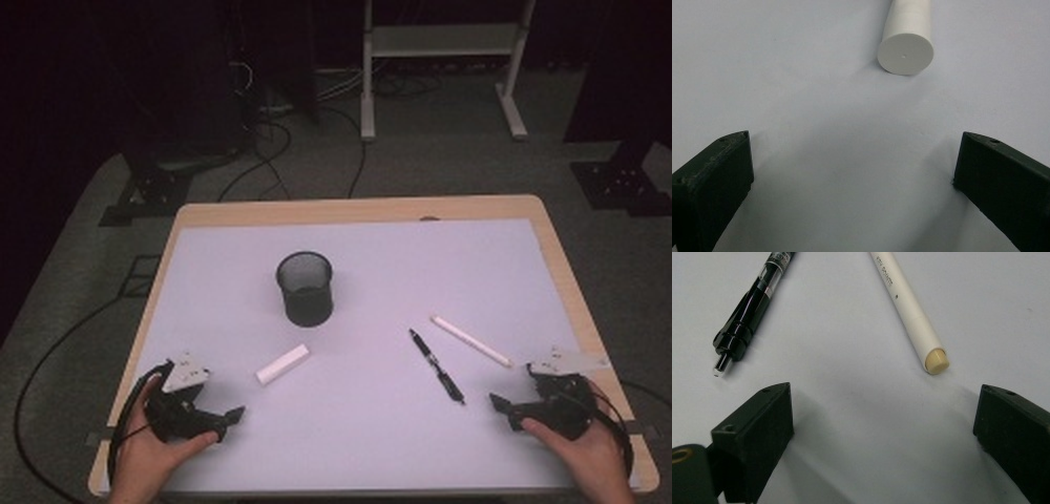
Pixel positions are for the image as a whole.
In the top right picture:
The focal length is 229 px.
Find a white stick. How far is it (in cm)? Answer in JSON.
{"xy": [906, 42], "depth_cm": 10.7}
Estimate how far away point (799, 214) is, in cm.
9.5
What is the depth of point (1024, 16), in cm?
14.8
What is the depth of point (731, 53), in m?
0.14
